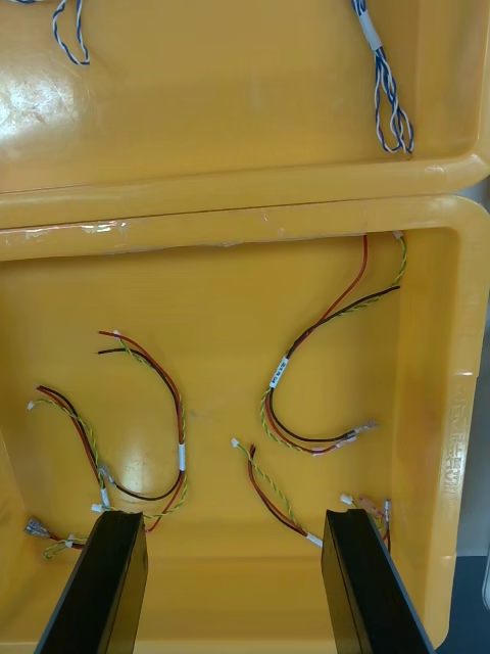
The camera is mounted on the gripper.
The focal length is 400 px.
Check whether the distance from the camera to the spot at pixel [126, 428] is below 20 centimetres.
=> Nope.
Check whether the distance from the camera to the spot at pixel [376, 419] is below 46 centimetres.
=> Yep.
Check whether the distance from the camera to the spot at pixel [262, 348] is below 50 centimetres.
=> Yep.
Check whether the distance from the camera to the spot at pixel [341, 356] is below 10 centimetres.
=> Nope.
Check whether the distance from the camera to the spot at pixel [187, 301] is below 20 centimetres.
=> Nope.
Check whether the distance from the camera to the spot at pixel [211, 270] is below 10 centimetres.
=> Nope.
